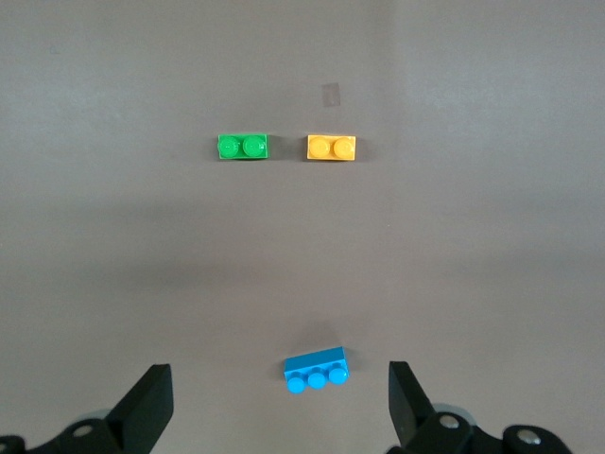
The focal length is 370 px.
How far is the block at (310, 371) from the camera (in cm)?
55.2
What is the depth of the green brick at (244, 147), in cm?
47.4
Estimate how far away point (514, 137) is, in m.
0.51
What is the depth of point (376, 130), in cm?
50.8
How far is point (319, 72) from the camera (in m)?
0.49
